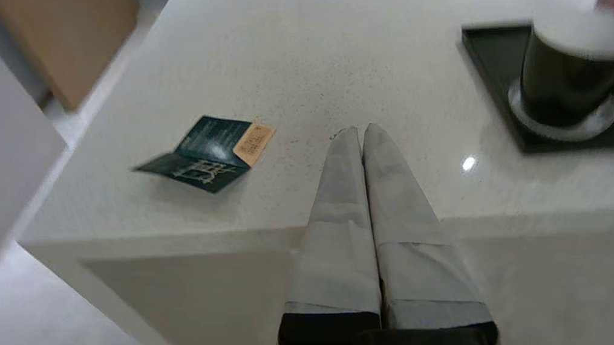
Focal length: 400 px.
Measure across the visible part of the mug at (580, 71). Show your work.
Actual size ≈ 11.0 cm
Edges: (571, 124), (592, 11)
Size in the image = √((592 - 571)² + (124 - 11)²) = 115 px
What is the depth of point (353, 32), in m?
0.594
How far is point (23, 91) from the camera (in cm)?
157.1
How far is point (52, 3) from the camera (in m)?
1.927
